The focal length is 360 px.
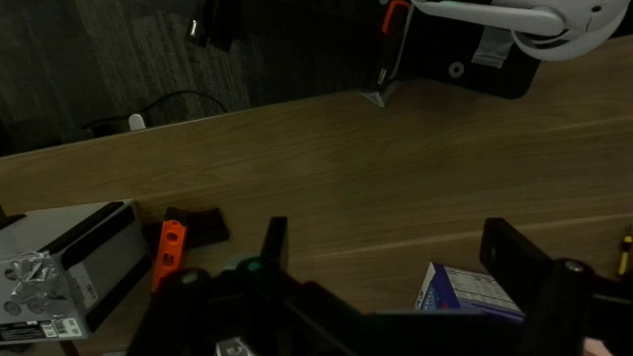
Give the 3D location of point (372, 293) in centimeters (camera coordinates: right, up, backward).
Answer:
(10.6, -22.1, -70.8)

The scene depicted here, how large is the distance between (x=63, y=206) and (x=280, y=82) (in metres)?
0.81

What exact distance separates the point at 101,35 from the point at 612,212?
1.58 metres

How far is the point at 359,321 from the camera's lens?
0.08m

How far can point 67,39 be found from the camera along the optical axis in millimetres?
1345

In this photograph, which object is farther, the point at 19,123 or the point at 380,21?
the point at 19,123

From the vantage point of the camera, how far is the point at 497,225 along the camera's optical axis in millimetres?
149

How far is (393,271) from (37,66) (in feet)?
5.02

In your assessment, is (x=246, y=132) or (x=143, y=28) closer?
(x=246, y=132)

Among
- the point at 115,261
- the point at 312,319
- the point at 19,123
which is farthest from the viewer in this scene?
the point at 19,123

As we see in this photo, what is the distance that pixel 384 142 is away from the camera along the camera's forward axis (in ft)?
1.96

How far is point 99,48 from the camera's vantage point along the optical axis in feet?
4.41

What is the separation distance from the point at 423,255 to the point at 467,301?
0.12 m

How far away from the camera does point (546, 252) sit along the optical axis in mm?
645

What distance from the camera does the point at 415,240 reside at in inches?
25.89

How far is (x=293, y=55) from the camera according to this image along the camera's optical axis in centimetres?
127.8

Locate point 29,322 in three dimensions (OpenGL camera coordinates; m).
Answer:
(-0.419, -0.207, -0.528)

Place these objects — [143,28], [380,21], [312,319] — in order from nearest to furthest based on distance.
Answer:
[312,319]
[380,21]
[143,28]

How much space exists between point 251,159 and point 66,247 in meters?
0.30

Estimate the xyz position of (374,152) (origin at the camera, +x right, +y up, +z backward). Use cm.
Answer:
(9.5, 4.7, -60.6)

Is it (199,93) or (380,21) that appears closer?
(380,21)

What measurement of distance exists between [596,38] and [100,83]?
1.53 m

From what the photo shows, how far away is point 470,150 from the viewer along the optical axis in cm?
58.9
